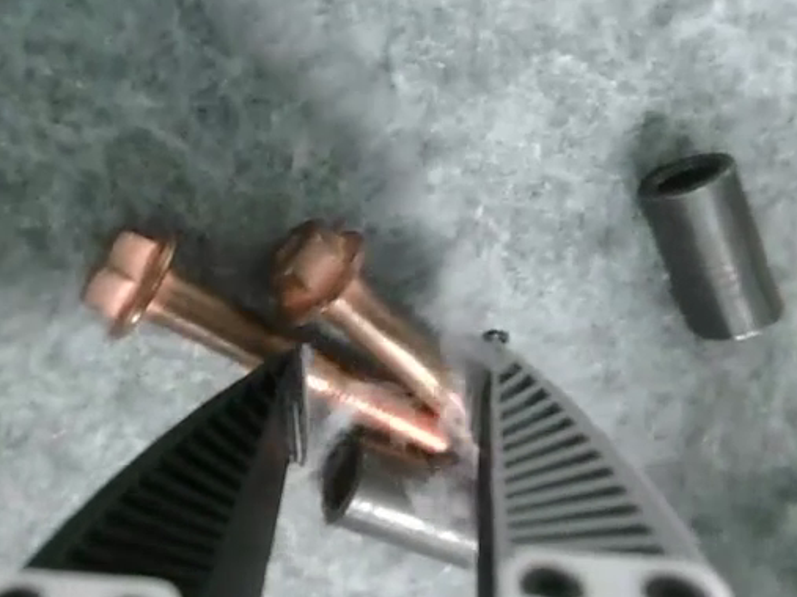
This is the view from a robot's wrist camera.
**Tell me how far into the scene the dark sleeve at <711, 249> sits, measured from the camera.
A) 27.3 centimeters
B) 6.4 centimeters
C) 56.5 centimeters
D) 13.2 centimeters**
D

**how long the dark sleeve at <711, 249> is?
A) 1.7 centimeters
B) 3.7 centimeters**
B

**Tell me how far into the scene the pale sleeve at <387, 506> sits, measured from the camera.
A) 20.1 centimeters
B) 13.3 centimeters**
B

